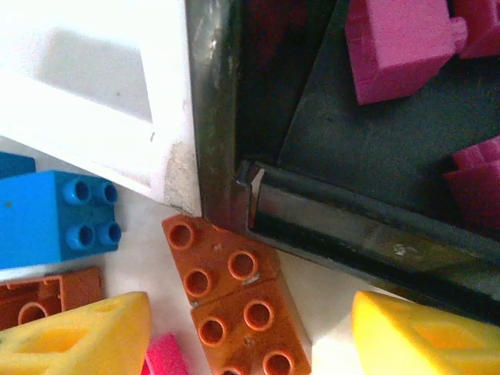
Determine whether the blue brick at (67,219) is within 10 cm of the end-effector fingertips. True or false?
True.
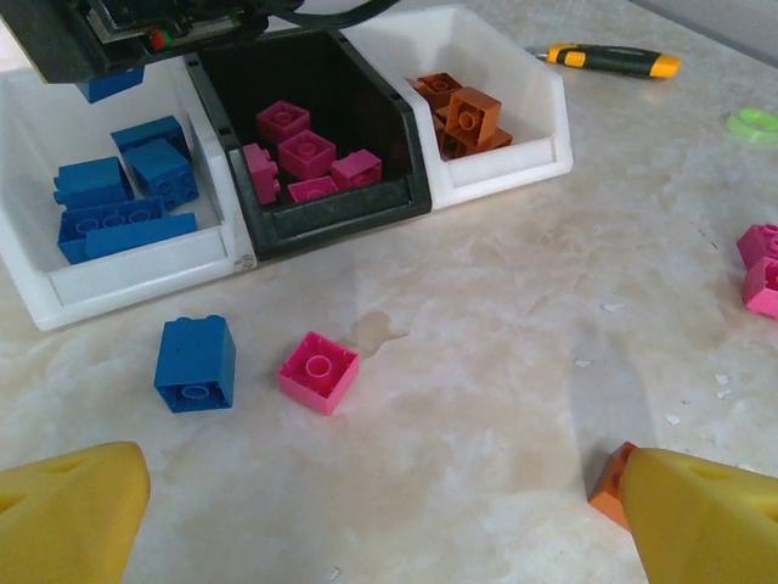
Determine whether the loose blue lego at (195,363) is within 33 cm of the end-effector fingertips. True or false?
True.
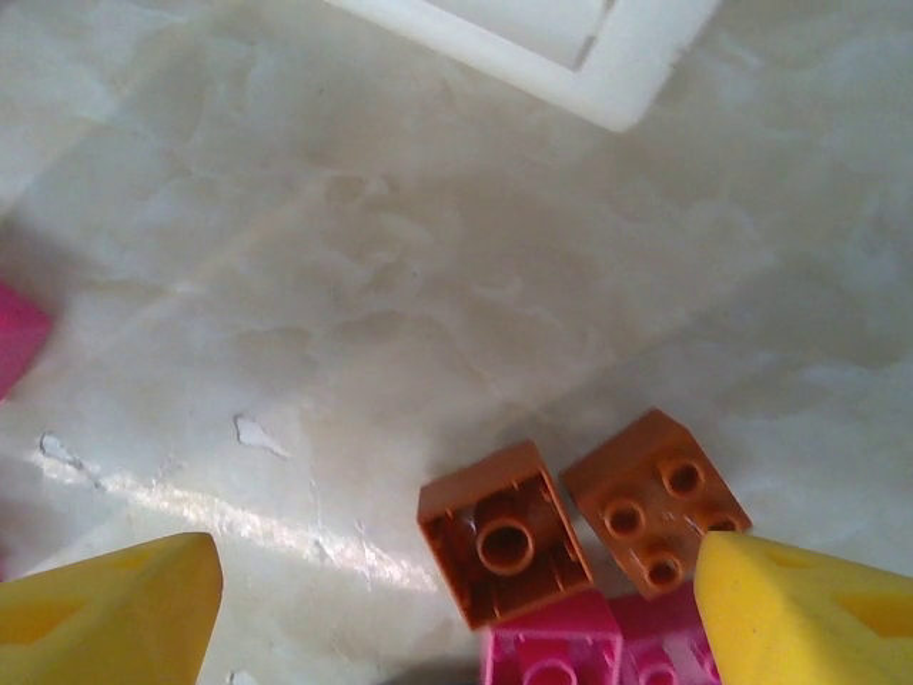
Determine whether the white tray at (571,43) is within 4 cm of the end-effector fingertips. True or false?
False.
